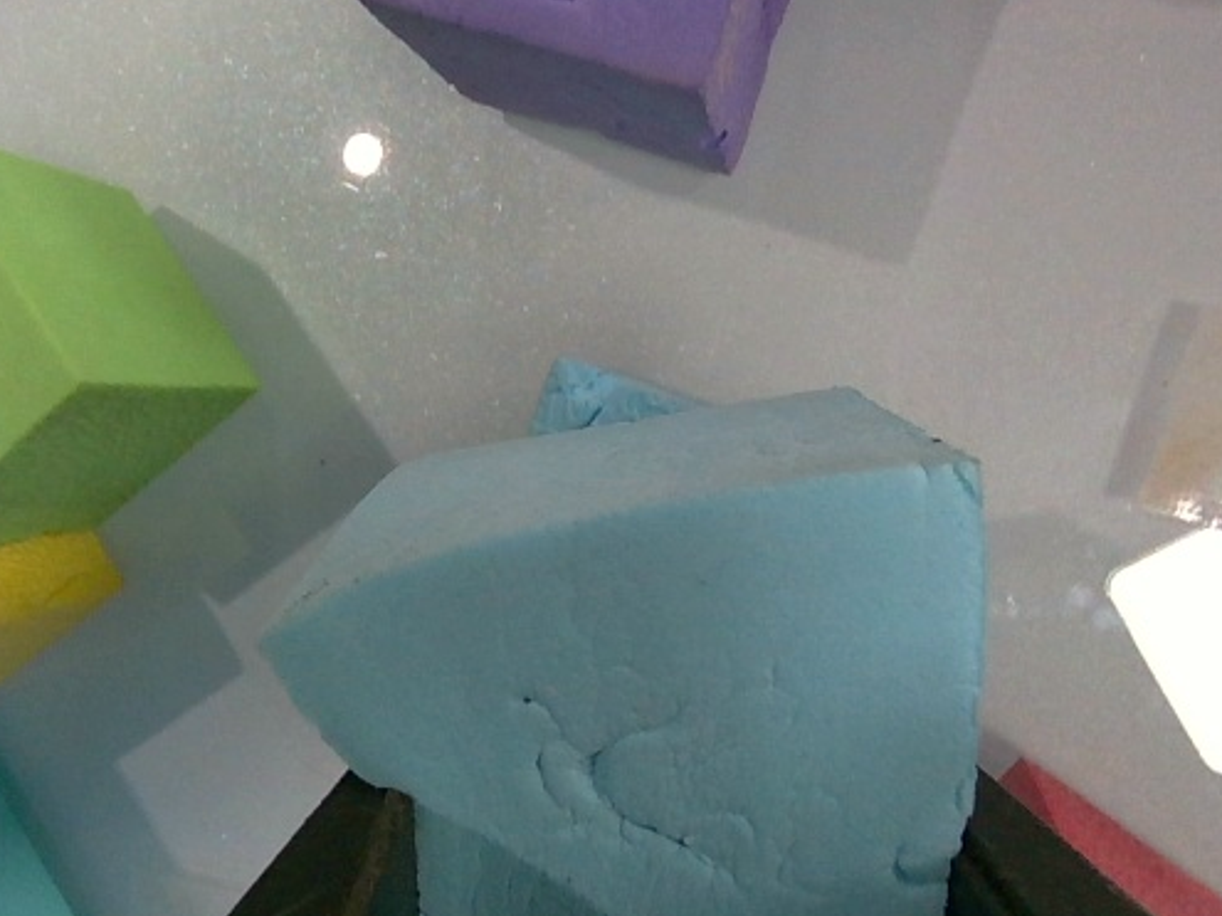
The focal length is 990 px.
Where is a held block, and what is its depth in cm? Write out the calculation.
Pixel: (682, 695)
Endpoints: (264, 643), (977, 736)
Span in the image = √((977 − 264)² + (736 − 643)²) = 719 px
Physical span ≈ 5.8 cm
Distance from the camera = focal length × physical span ÷ span in the image = 990 × 5.8 ÷ 719 = 8.0 cm
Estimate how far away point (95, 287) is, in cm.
19.5
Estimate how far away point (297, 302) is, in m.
0.233
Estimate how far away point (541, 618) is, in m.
0.078
